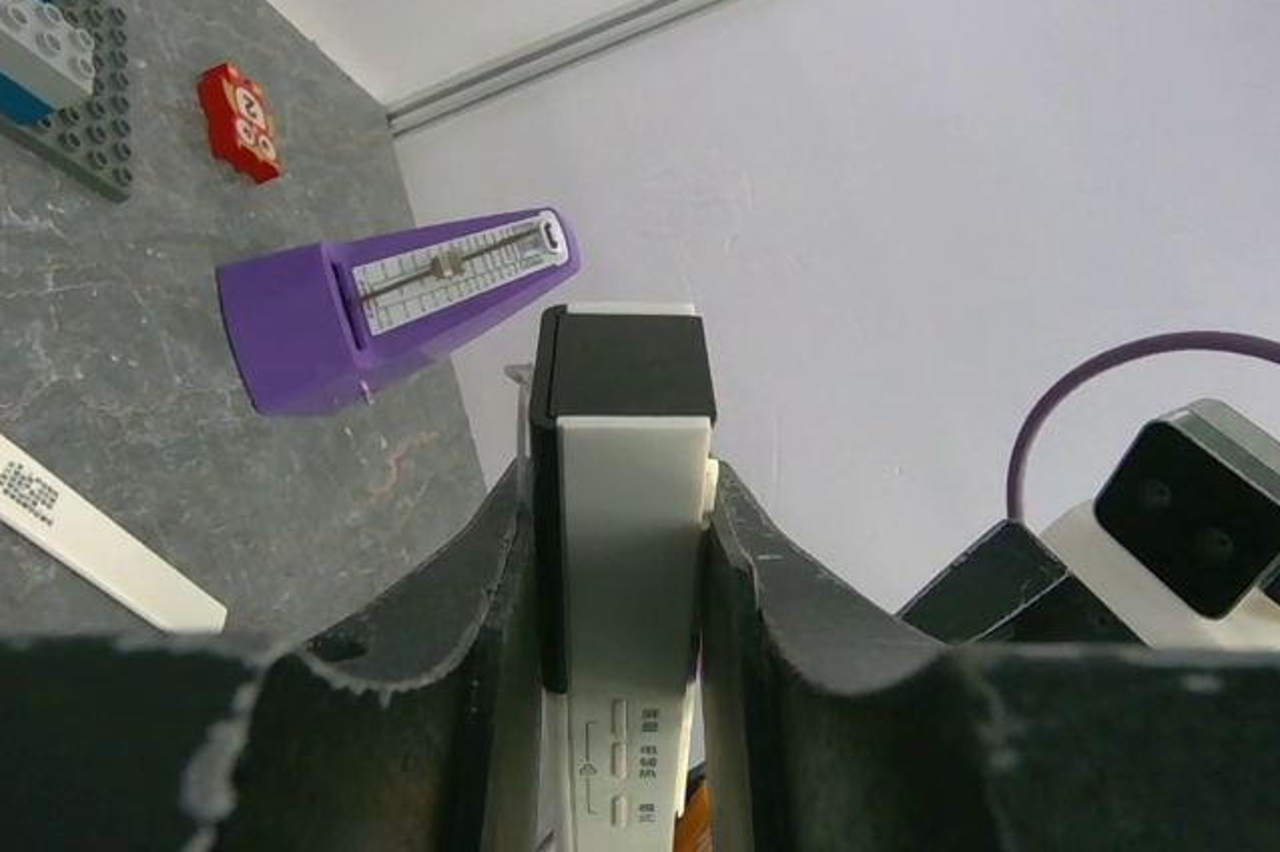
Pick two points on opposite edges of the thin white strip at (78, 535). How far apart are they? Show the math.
True size ~ 2.5 cm
Opposite edges: (60, 560), (99, 509)
Size in pixels = sqrt((99 - 60)**2 + (560 - 509)**2) = 64 px
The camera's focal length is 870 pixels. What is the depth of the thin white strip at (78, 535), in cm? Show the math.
Distance = focal length * true size / size in pixels = 870 * 2.5 / 64 = 34.0 cm
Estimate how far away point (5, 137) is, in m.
0.39
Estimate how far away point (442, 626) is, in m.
0.08
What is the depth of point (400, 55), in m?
0.87
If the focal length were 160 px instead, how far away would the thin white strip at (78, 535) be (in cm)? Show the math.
Distance = focal length * true size / size in pixels = 160 * 2.5 / 64 = 6.2 cm
